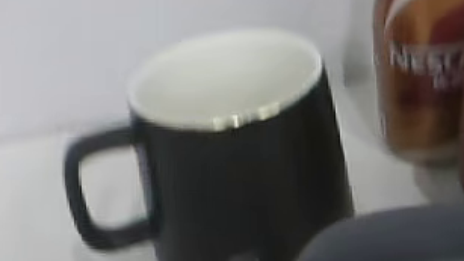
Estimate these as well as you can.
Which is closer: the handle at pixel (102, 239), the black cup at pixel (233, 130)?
black cup

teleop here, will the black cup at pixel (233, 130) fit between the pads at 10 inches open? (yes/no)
Yes.

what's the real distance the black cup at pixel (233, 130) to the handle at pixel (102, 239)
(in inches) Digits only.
3.3

